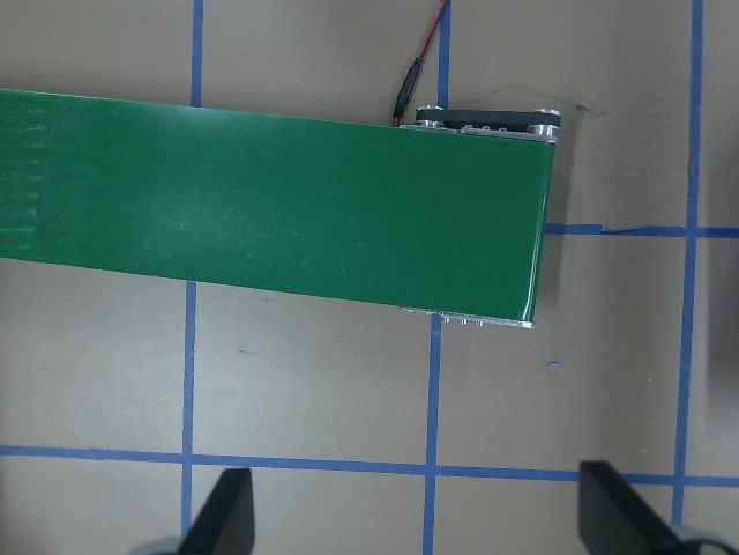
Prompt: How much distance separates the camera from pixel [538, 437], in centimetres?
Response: 52.8 centimetres

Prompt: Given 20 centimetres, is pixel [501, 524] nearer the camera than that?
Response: nope

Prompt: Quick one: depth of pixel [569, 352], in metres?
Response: 0.524 metres

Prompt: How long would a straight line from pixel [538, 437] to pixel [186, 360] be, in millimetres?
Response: 361 millimetres

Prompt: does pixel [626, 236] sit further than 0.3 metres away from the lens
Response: yep

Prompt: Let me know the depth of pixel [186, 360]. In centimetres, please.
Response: 54.0 centimetres

